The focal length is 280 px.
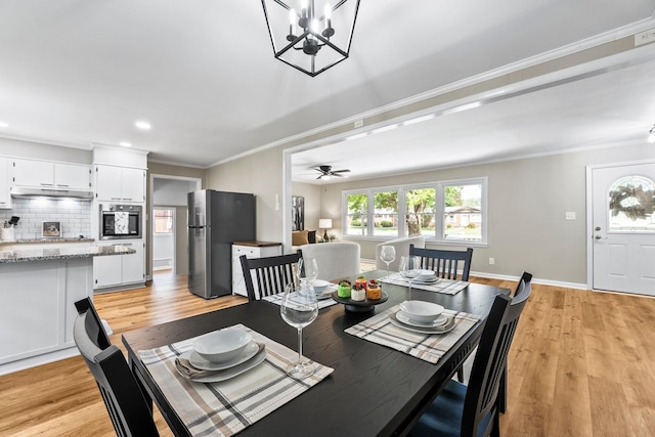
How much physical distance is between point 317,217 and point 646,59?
7.74 m

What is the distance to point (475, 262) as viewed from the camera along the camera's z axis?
591 centimetres

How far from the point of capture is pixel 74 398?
188 centimetres

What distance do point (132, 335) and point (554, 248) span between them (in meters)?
6.15

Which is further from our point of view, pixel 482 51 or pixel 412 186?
pixel 412 186

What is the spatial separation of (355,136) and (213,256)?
9.12ft

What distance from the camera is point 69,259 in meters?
2.38

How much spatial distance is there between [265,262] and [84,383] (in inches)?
65.8

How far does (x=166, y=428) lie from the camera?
1.61 metres

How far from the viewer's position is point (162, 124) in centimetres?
364

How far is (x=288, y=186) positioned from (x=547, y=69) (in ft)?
10.5

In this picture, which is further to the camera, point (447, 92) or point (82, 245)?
point (82, 245)

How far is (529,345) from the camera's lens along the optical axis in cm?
270

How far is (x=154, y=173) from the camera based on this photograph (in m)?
5.58

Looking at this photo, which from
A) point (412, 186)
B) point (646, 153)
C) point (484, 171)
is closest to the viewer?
point (646, 153)

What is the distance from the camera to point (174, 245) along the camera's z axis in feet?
20.5

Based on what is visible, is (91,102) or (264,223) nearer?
(91,102)

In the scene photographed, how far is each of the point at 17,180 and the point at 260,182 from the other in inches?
132

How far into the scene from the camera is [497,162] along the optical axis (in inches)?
223

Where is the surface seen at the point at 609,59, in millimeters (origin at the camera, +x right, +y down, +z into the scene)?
(1851, -1041, 1864)

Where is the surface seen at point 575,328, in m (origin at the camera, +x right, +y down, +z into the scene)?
(2.71, 1.20, 3.10)

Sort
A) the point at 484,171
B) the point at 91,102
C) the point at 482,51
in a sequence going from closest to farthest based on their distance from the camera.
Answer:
the point at 482,51 → the point at 91,102 → the point at 484,171

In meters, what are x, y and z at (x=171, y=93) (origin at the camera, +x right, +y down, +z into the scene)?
(-1.54, -1.23, 2.80)
